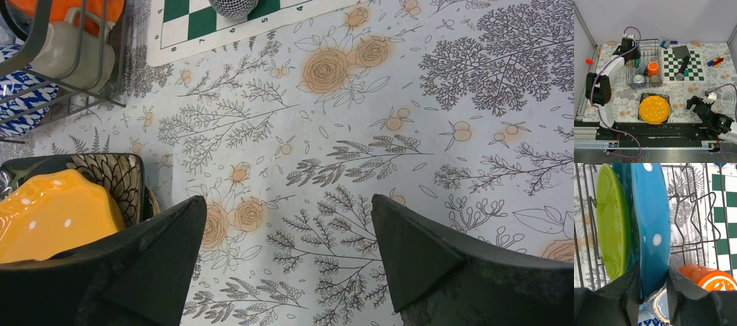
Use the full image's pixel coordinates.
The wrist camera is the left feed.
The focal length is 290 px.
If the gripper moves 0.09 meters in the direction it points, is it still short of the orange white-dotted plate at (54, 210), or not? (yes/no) No.
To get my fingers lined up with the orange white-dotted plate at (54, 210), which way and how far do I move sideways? Left by 224 millimeters.
